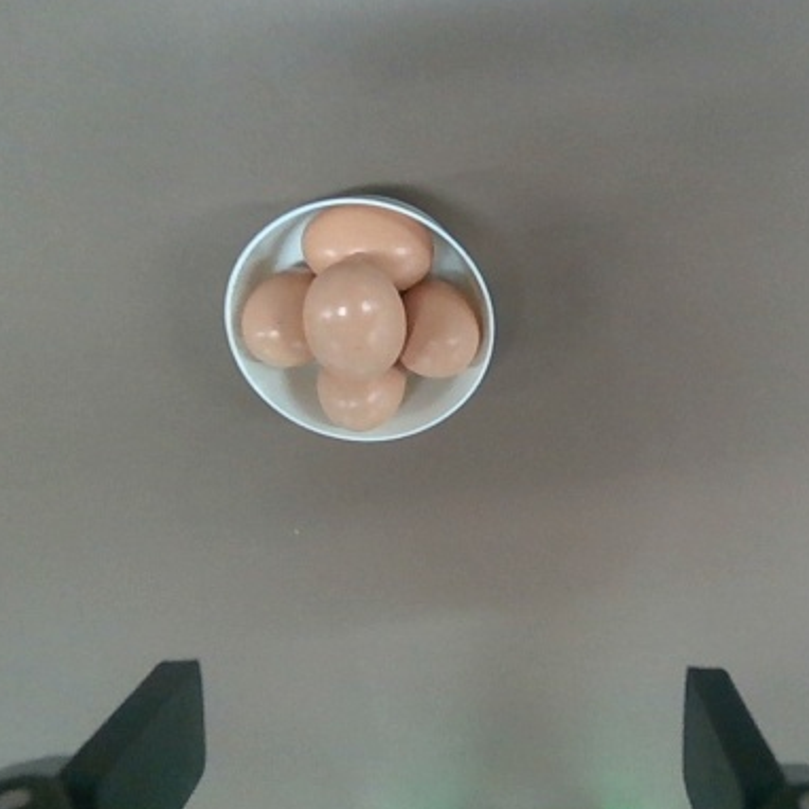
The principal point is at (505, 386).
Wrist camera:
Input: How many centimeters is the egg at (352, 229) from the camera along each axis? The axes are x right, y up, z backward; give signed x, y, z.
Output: (-6.5, 6.7, -34.8)
